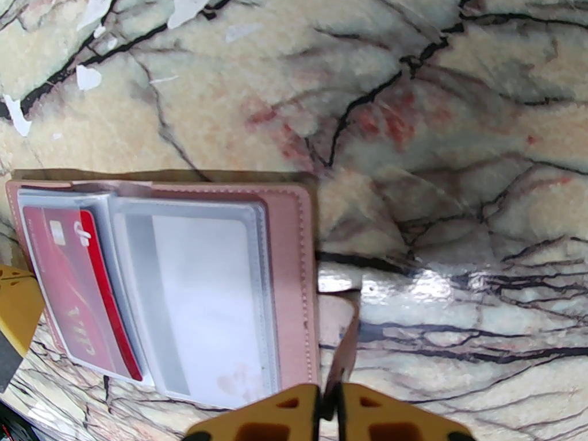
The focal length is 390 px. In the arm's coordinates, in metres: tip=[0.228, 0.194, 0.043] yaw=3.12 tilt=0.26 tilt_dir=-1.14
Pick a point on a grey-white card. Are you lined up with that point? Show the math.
Grey-white card: at (201, 304)
Where the gripper would land: (353, 286)
Error right in the image ≈ -0.054 m
Error up in the image ≈ -0.006 m
Image right, in the arm's axes = (cos(yaw), sin(yaw)) = (cos(3.12), sin(3.12)) = (-1.000, 0.022)
Image up, in the arm's axes = (-sin(yaw), cos(yaw)) = (-0.022, -1.000)
Move = error right × image right + error up × image up = -0.054 × (-1.000, 0.022) + (-0.006) × (-0.022, -1.000) = (0.054, 0.005) m
Target = tip + move = (0.228, 0.194) + (0.054, 0.005) = (0.282, 0.199) m
Length of the move = √(0.054² + 0.005²) = 0.054 m
Lined up (within 0.02 m)? 0.054 ≥ 0.02, so no
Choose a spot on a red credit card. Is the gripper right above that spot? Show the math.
Red credit card: at (80, 292)
Where the gripper would land: (353, 286)
Error right in the image ≈ -0.120 m
Error up in the image ≈ -0.014 m
Image right, in the arm's axes = (cos(yaw), sin(yaw)) = (cos(3.12), sin(3.12)) = (-1.000, 0.022)
Image up, in the arm's axes = (-sin(yaw), cos(yaw)) = (-0.022, -1.000)
Move = error right × image right + error up × image up = -0.120 × (-1.000, 0.022) + (-0.014) × (-0.022, -1.000) = (0.120, 0.011) m
Target = tip + move = (0.228, 0.194) + (0.120, 0.011) = (0.348, 0.205) m
Length of the move = √(0.120² + 0.011²) = 0.121 m
Lined up (within 0.02 m)? 0.121 ≥ 0.02, so no
